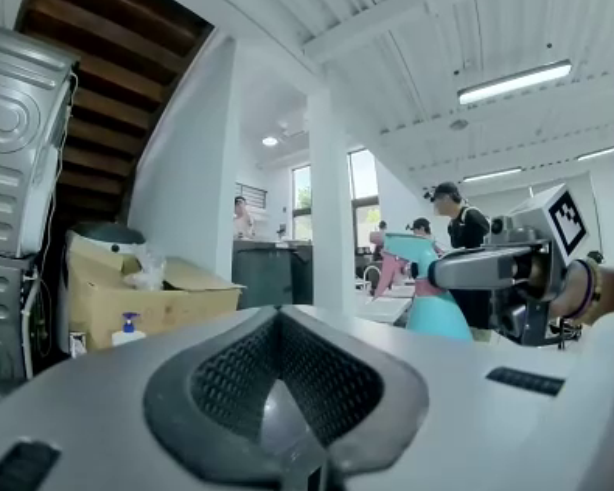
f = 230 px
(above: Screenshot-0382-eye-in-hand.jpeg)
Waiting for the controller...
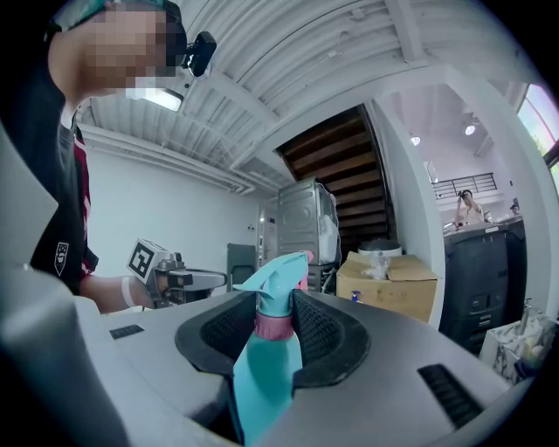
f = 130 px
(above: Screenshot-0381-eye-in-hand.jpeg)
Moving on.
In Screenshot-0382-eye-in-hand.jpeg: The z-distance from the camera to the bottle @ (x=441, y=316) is 0.20 meters.
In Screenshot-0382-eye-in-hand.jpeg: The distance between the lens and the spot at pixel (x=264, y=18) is 1.09 meters.
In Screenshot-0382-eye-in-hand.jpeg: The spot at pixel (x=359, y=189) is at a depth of 5.84 meters.
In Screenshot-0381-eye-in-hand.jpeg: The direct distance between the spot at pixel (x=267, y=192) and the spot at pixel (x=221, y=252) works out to 1.83 meters.
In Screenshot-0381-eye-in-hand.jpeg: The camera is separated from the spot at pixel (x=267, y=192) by 3.30 meters.
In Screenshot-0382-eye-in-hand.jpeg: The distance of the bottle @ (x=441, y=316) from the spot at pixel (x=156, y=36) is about 2.03 meters.
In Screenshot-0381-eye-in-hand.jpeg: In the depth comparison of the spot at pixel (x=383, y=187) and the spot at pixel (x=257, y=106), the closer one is the spot at pixel (x=257, y=106).
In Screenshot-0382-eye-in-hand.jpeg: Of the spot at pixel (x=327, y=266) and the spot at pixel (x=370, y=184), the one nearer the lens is the spot at pixel (x=327, y=266).
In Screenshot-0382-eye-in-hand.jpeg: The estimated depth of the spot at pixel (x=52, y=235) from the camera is 1.48 meters.
